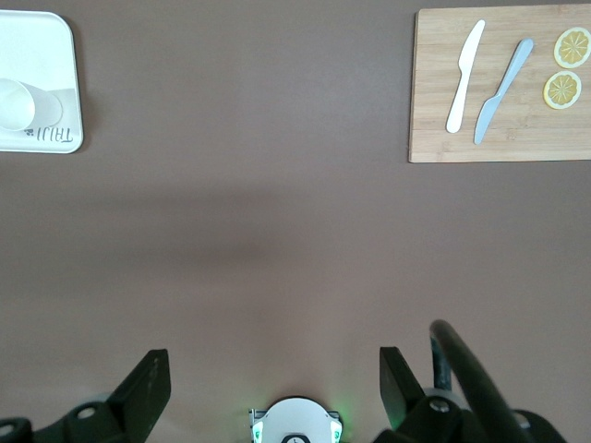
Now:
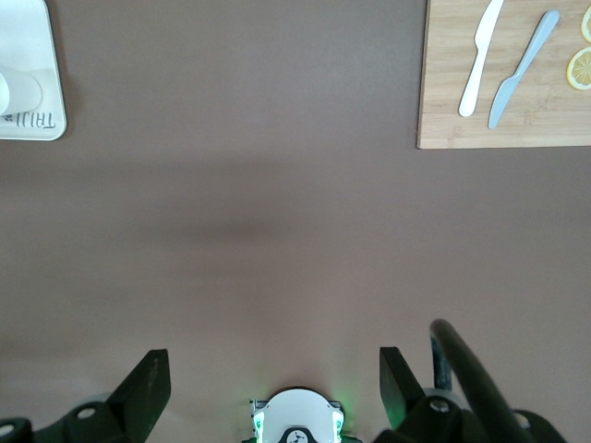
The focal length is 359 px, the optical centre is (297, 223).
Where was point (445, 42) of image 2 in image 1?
[432, 66]
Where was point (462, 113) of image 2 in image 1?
[449, 130]
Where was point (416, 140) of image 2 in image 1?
[407, 155]
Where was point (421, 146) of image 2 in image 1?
[412, 160]
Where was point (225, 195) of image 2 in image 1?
[229, 205]
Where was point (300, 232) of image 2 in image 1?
[299, 241]
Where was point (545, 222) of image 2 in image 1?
[531, 233]
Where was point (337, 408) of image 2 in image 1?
[335, 418]
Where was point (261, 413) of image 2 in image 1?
[260, 423]
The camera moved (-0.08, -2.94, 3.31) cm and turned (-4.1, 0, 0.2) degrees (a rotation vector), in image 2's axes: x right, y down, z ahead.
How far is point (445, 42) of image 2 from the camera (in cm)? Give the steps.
In image 1: (432, 66)
Lens distortion: small
Without the rotation = (432, 66) rotated by (4.1, 0, -0.2) degrees = (436, 34)
Parallax in x = 436 - 445 = -9 px, too small to triangulate
Estimated depth: about 52.6 cm
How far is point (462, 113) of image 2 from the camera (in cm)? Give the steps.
In image 1: (449, 130)
Lens distortion: small
Without the rotation = (449, 130) rotated by (4.1, 0, -0.2) degrees = (452, 101)
Parallax in y = 101 - 113 = -12 px
Pixels from centre = 101 - 223 = -122 px
Depth = (focal length * move down - pixels from centre * move ahead) / parallax = (359 * (-2.94) - (-122) * 3.31) / (-12) = (-1055.46 - (-403.82)) / (-12) = -651.64 / (-12) = 54.3 cm
